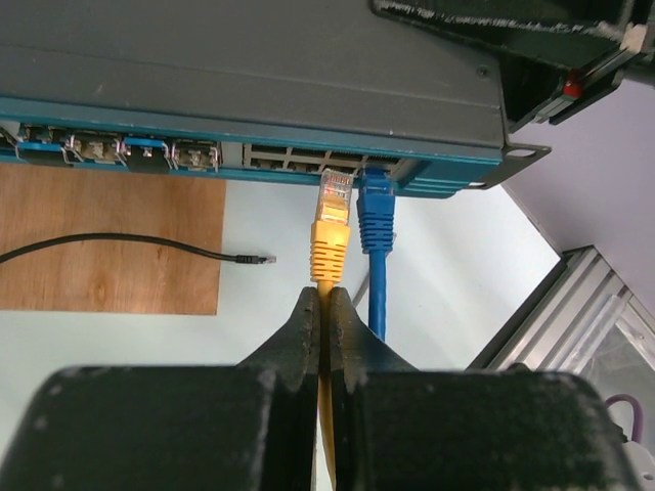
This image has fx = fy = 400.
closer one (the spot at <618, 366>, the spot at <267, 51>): spot at <267, 51>
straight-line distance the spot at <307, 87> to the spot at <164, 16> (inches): 2.0
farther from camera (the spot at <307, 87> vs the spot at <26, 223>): spot at <26, 223>
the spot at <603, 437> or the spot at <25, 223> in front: spot at <603, 437>
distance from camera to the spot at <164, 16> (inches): 5.0
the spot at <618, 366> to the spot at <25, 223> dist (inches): 28.1
